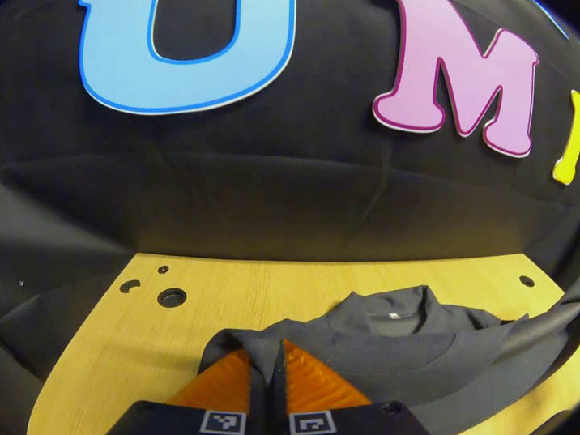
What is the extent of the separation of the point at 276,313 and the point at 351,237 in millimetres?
200

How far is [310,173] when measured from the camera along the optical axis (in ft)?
1.21

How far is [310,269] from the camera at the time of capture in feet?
1.64

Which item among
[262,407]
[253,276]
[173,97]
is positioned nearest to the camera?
[262,407]

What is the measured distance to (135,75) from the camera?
0.24 m

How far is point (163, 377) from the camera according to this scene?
9.75 inches

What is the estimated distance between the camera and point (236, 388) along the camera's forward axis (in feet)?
0.28

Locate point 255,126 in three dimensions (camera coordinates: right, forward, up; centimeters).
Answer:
(-4.3, 31.9, 13.5)

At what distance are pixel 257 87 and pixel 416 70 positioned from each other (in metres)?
0.22

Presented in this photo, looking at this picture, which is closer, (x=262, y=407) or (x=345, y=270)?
(x=262, y=407)

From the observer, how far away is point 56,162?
29.5 centimetres

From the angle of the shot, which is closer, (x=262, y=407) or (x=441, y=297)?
(x=262, y=407)

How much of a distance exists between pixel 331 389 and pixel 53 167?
20.02 inches

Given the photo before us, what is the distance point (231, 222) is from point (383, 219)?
264mm

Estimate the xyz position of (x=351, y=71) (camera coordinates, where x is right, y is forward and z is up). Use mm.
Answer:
(83, 280, 213)

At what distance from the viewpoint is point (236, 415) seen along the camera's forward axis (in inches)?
2.39

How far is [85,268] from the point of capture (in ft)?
1.40
